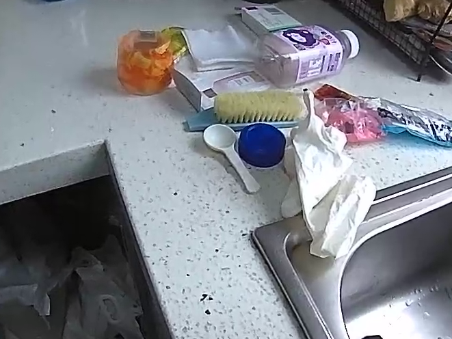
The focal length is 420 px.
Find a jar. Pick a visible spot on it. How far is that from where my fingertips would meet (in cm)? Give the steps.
Where the fingertips would meet: pixel (178, 332), depth ≈ 12.9 cm
Jar: pixel (146, 56), depth ≈ 41.3 cm
Ahead = object depth − fingertip depth = 41.3 − 12.9 = 28.4 cm
Right of the fingertips ≈ -3.1 cm
Down from the fingertips ≈ -20.6 cm
Distance = √(ahead² + right² + down²) = √(28.4² + (-3.1)² + (-20.6)²) = 35.2 cm
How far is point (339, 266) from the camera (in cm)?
31.0
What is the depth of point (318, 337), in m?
0.272
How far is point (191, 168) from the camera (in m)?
0.378
